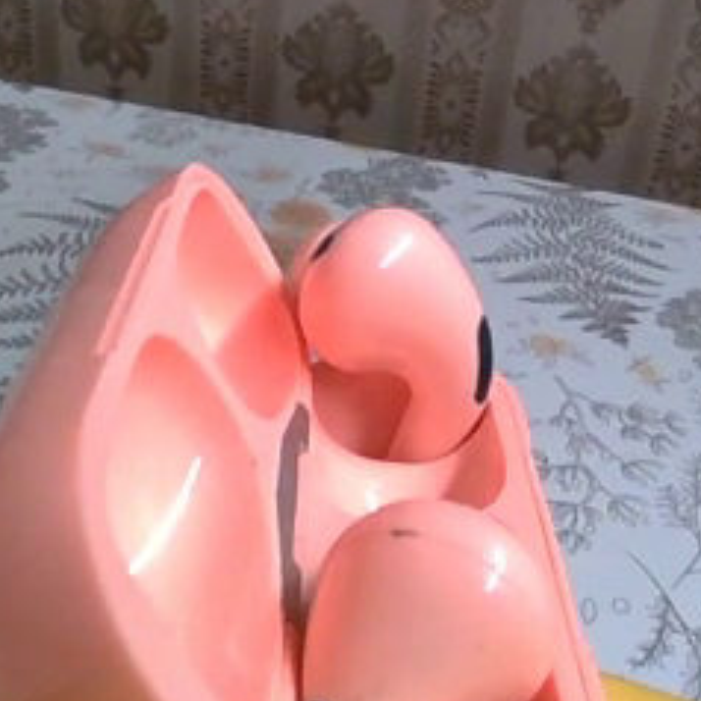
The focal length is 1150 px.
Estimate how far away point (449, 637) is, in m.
0.06
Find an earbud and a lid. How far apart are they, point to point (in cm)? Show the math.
Earbud: pixel (431, 611), depth ≈ 6.4 cm
Lid: pixel (110, 578), depth ≈ 5.2 cm
Gap in the image plane ≈ 1.6 cm
Depth gap = 6.4 − 5.2 = 1.2 cm
Distance = √(gap in the image plane² + depth gap²) = √(1.6² + 1.2²) = 2.0 cm
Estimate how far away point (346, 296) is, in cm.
9.3
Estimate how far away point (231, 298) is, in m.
0.10
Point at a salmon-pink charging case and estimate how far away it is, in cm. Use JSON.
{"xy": [157, 499], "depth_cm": 6.4}
